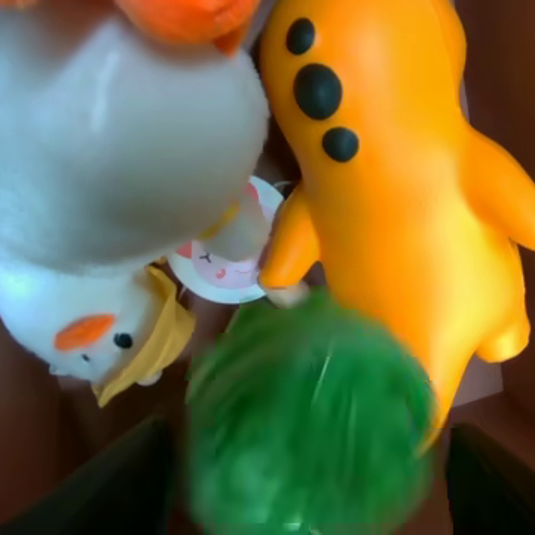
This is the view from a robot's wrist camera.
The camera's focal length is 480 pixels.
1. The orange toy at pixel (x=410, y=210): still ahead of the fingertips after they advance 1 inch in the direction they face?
yes
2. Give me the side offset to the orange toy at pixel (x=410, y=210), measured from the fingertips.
28 millimetres to the right
